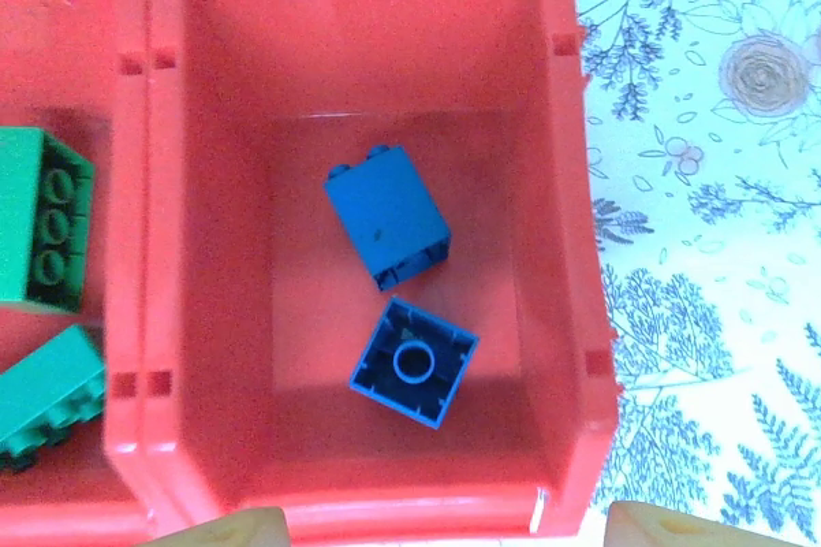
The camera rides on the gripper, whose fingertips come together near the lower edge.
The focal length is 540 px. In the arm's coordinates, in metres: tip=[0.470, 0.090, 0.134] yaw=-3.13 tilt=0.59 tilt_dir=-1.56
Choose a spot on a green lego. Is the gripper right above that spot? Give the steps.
Green lego: pixel (52, 390)
Where the gripper would land: (444, 478)
Gap right in the image ≈ -0.132 m
Gap up in the image ≈ 0.030 m
Image right, in the arm's axes = (cos(yaw), sin(yaw)) = (cos(-3.13), sin(-3.13)) = (-1.000, -0.012)
Image up, in the arm's axes = (-sin(yaw), cos(yaw)) = (0.012, -1.000)
Move = gap right * image right + gap up * image up = -0.132 * (-1.000, -0.012) + 0.030 * (0.012, -1.000) = (0.132, -0.028) m
Target = tip + move = (0.470, 0.090) + (0.132, -0.028) = (0.602, 0.062) m
Length of the move = sqrt(0.132^2 + (-0.028)^2) = 0.135 m
Lined up (within 0.02 m)? 0.135 >= 0.02, so no
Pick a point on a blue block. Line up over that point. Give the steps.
Blue block: pixel (396, 226)
Where the gripper would land: (444, 478)
Gap right in the image ≈ -0.015 m
Gap up in the image ≈ 0.085 m
Image right, in the arm's axes = (cos(yaw), sin(yaw)) = (cos(-3.13), sin(-3.13)) = (-1.000, -0.012)
Image up, in the arm's axes = (-sin(yaw), cos(yaw)) = (0.012, -1.000)
Move = gap right * image right + gap up * image up = -0.015 * (-1.000, -0.012) + 0.085 * (0.012, -1.000) = (0.016, -0.085) m
Target = tip + move = (0.470, 0.090) + (0.016, -0.085) = (0.486, 0.005) m
Length of the move = sqrt(0.016^2 + (-0.085)^2) = 0.086 m
Already lined up (within 0.02 m)? 0.086 >= 0.02, so no
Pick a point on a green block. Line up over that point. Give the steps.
Green block: pixel (47, 181)
Where the gripper would land: (444, 478)
Gap right in the image ≈ -0.145 m
Gap up in the image ≈ 0.107 m
Image right, in the arm's axes = (cos(yaw), sin(yaw)) = (cos(-3.13), sin(-3.13)) = (-1.000, -0.012)
Image up, in the arm's axes = (-sin(yaw), cos(yaw)) = (0.012, -1.000)
Move = gap right * image right + gap up * image up = -0.145 * (-1.000, -0.012) + 0.107 * (0.012, -1.000) = (0.146, -0.105) m
Target = tip + move = (0.470, 0.090) + (0.146, -0.105) = (0.616, -0.015) m
Length of the move = sqrt(0.146^2 + (-0.105)^2) = 0.180 m
Already lined up (within 0.02 m)? 0.180 >= 0.02, so no
